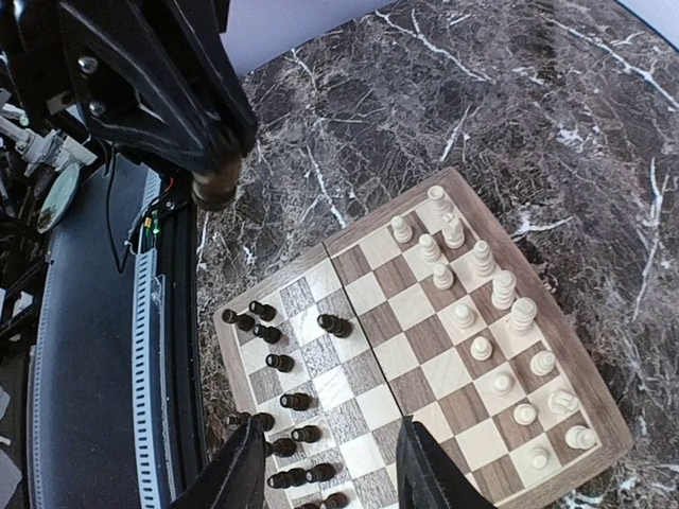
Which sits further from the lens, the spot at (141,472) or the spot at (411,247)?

The spot at (141,472)

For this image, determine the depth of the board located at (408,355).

271mm

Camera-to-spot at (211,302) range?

411mm

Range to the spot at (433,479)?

65mm

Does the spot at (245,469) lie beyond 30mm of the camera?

Yes

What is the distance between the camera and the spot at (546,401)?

213mm

